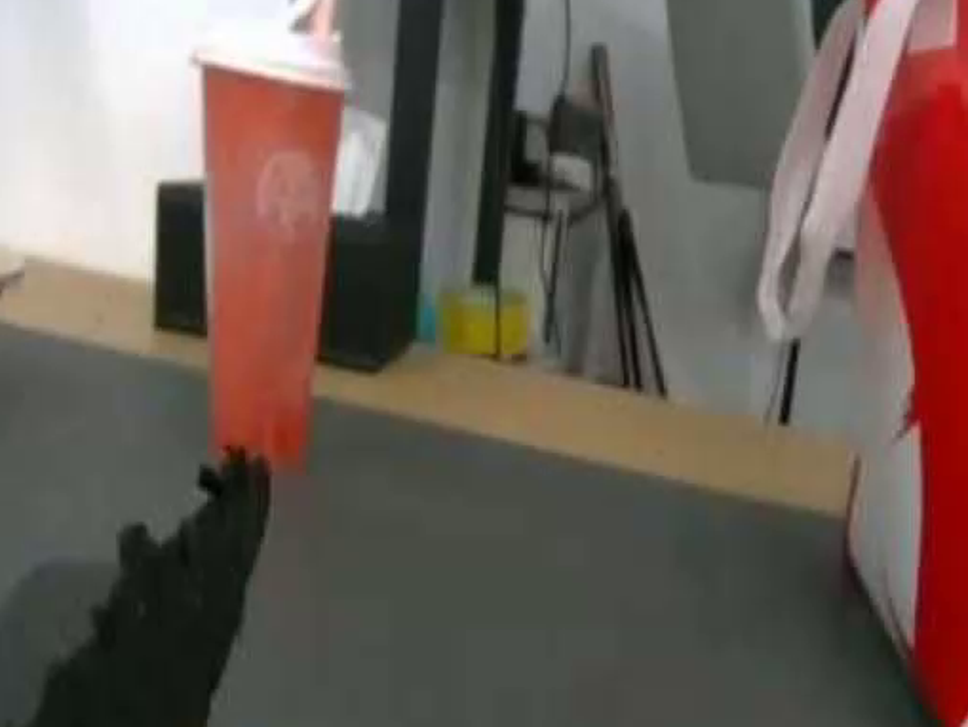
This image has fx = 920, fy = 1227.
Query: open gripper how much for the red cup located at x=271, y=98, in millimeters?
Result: 67 mm
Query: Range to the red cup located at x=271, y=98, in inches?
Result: 19.4 in
